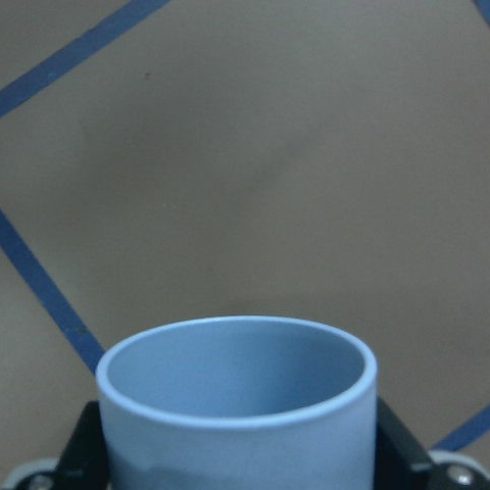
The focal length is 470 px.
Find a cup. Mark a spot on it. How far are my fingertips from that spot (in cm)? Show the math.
Where the fingertips would meet: pixel (232, 417), depth ≈ 16.0 cm
Cup: pixel (226, 402), depth ≈ 16.9 cm
Ahead = object depth − fingertip depth = 16.9 − 16.0 = 0.9 cm
Right of the fingertips ≈ -0.2 cm
Down from the fingertips ≈ -0.2 cm
Distance = √(ahead² + right² + down²) = √(0.9² + (-0.2)² + (-0.2)²) = 0.9 cm
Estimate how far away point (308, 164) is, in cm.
21.3
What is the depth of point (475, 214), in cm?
21.8
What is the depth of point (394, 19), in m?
0.216
